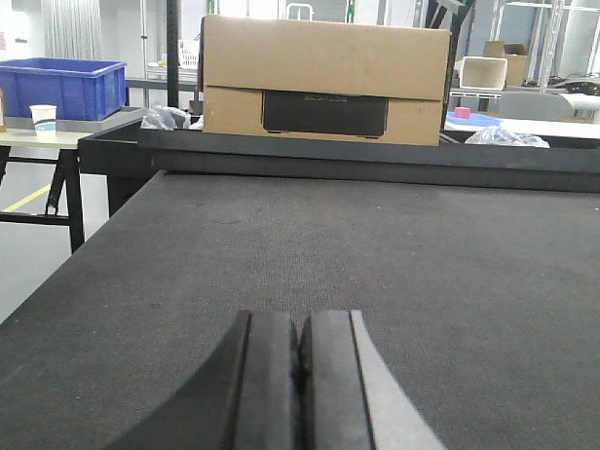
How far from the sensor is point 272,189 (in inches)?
33.55

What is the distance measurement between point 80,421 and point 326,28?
2.613ft

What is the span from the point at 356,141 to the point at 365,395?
0.85 meters

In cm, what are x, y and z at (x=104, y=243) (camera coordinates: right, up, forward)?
(-24.0, -2.3, 58.9)

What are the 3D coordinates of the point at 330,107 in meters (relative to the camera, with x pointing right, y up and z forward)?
(0.059, 0.226, 0.914)

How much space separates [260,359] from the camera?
9.1 centimetres

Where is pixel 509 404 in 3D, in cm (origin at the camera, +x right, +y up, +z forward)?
(15.0, -12.8, 35.4)

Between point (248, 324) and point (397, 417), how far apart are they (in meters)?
0.04

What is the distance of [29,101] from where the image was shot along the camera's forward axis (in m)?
1.31

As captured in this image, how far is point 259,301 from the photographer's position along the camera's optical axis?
47.3 cm

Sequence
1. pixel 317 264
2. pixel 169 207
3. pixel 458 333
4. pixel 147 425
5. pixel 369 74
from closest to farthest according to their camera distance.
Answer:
1. pixel 147 425
2. pixel 458 333
3. pixel 317 264
4. pixel 169 207
5. pixel 369 74

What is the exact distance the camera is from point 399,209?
2.561 feet

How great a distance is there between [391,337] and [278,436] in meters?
0.37

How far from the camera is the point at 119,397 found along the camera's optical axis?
0.33 metres

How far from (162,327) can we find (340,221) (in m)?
0.35

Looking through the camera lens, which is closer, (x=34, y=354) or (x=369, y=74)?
(x=34, y=354)

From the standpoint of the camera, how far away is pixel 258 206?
0.76m

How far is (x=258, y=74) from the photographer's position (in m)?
0.89

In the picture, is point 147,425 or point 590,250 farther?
point 590,250

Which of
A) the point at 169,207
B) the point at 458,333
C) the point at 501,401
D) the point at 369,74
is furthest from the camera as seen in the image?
the point at 369,74

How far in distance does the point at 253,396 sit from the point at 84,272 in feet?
1.59

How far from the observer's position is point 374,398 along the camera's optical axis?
8.3 centimetres

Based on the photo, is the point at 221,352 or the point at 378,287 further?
the point at 378,287
